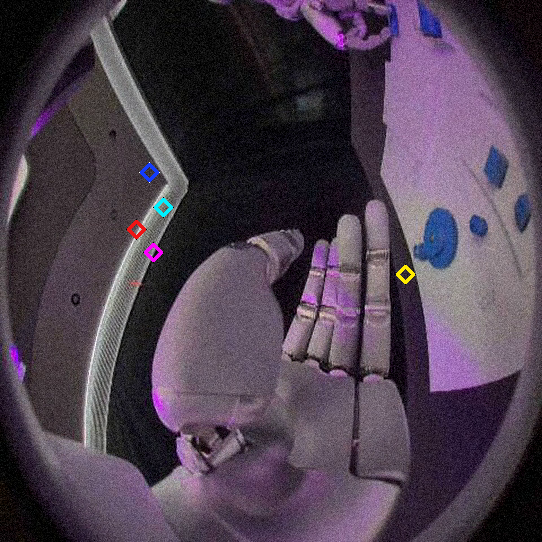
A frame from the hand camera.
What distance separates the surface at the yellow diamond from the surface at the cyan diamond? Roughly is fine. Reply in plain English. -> I get 1.78 m.
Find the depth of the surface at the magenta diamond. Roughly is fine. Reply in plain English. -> Maybe 1.16 m.
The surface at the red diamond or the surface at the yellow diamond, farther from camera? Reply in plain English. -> The farther one is the surface at the red diamond.
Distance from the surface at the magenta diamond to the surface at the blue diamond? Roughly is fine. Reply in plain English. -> Approximately 0.72 m.
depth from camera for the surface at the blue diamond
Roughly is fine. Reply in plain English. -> I'd say 1.17 m.
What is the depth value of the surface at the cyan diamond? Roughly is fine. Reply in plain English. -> 1.26 m or so.
